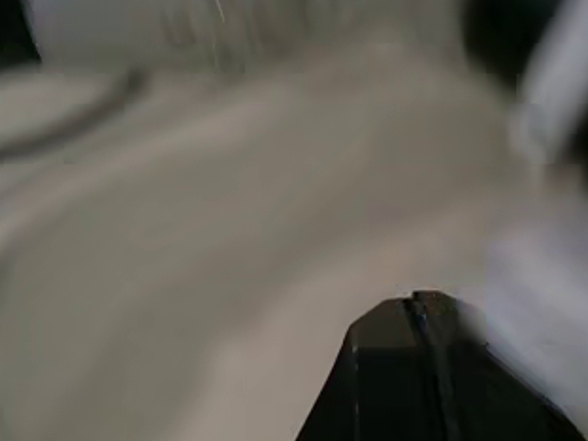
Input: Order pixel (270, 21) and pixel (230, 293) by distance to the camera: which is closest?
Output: pixel (270, 21)
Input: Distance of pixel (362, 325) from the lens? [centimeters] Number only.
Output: 8
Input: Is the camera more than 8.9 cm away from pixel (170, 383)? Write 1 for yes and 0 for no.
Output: 1
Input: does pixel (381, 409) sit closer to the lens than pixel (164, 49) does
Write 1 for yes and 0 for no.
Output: 1
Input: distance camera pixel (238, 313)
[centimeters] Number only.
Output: 18
